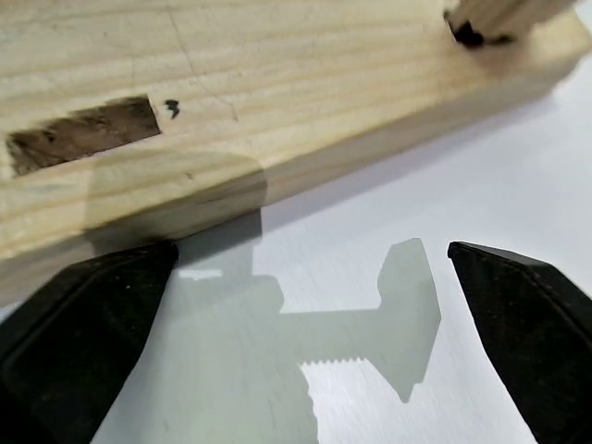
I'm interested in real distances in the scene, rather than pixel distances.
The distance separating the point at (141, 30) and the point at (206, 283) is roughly 8 cm.
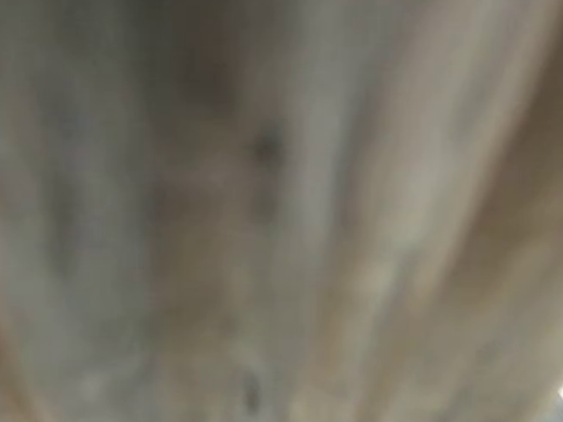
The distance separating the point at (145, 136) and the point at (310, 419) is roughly 3 cm.
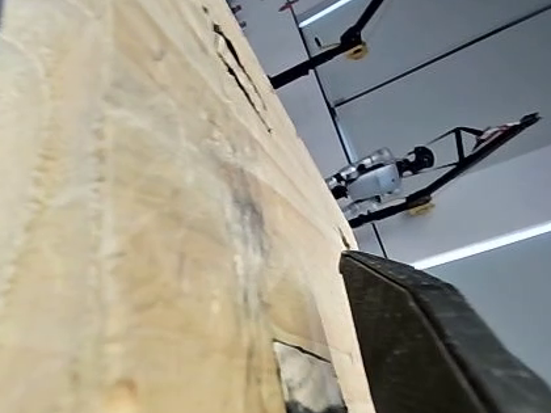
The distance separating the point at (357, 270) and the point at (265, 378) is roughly 4 cm.
